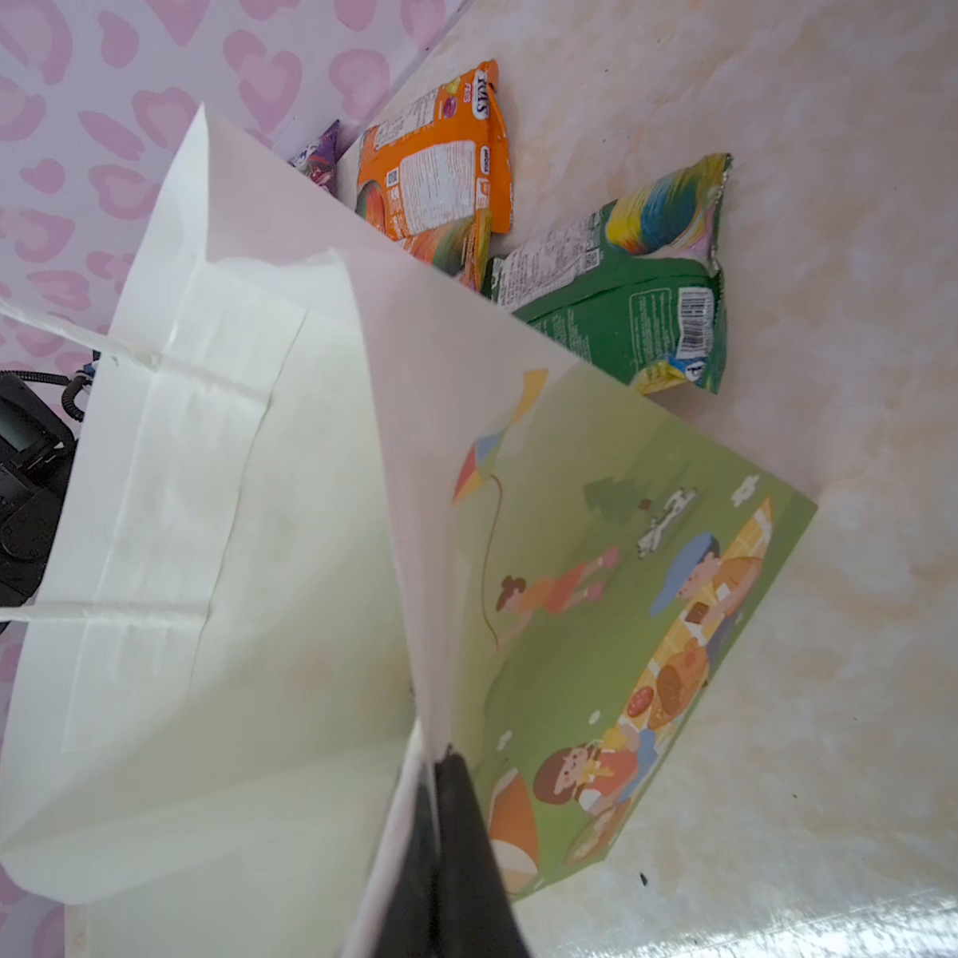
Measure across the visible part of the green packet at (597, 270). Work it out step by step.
Physical span ≈ 14.5 cm
Endpoints: (491, 268), (719, 274)
Span in the image = √((719 - 491)² + (274 - 268)²) = 228 px
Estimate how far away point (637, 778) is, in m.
0.27
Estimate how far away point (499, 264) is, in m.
0.38
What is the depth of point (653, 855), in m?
0.28
